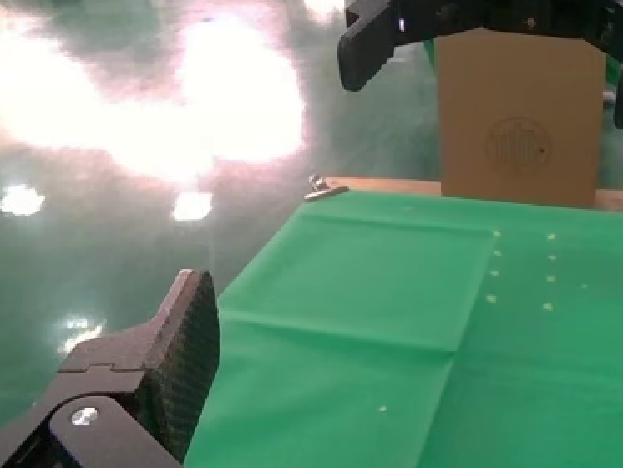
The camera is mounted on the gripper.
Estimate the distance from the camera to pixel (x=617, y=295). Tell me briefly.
Around 902 mm.
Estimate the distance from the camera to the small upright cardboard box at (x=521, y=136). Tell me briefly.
Around 1854 mm.
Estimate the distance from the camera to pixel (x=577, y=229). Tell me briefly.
Around 1040 mm.
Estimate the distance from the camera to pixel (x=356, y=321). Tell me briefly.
Around 914 mm.
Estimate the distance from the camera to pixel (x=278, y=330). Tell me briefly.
Around 917 mm.
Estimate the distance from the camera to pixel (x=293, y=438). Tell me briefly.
Around 756 mm.
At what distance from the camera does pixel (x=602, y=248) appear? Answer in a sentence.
It's 992 mm away.
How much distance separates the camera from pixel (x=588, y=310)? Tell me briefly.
About 881 mm.
